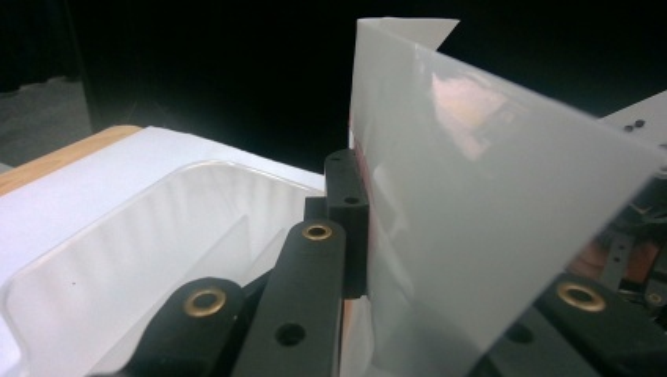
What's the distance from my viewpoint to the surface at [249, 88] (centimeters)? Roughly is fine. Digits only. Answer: 97
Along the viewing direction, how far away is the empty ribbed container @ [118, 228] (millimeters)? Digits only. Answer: 175
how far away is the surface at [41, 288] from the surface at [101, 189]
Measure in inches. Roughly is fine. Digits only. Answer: 8
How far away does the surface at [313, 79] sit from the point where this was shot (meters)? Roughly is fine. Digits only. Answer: 0.86
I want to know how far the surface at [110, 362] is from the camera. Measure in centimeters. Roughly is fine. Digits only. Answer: 16
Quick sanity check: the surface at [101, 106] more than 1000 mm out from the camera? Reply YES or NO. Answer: YES
